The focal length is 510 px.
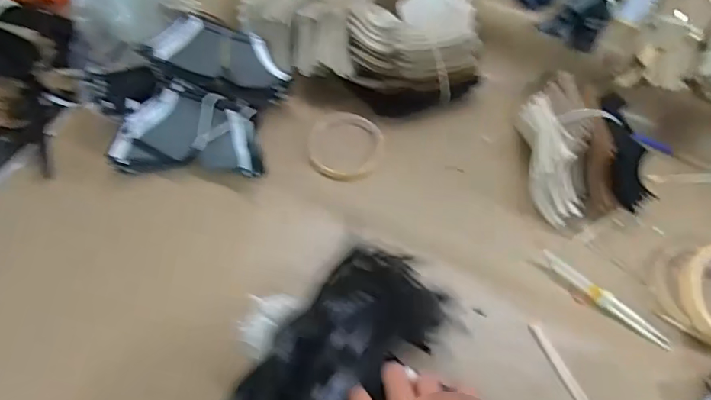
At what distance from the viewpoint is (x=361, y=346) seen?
1.273 feet

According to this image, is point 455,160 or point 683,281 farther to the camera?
point 455,160

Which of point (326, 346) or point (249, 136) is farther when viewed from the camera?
point (249, 136)

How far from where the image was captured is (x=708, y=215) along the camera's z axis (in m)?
0.563

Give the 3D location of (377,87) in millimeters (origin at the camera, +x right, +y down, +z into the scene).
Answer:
(24, -125, 560)

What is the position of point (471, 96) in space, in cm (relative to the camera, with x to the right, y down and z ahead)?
(14.0, -12.5, 61.3)

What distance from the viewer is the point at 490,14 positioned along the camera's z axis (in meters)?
0.622

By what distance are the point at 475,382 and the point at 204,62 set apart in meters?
0.419

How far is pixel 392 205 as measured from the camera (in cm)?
54.1

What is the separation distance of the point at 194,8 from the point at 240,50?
101mm

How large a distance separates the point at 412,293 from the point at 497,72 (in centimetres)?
34.3

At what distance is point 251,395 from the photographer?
1.261 ft

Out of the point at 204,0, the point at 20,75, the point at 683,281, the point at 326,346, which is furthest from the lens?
the point at 204,0

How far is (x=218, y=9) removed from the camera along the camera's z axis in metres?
0.618

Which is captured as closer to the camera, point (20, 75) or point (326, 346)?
point (326, 346)

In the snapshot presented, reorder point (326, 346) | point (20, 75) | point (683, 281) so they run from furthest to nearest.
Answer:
point (20, 75)
point (683, 281)
point (326, 346)

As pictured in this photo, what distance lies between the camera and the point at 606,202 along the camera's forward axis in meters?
0.512

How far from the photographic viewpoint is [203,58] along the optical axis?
0.544m

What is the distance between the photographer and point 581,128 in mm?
507

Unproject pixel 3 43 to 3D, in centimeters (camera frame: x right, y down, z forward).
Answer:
(-34.6, -15.4, 49.7)

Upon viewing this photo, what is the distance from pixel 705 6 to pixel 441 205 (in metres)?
0.368

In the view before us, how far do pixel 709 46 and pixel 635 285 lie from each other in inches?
11.13

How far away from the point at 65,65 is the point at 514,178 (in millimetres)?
517
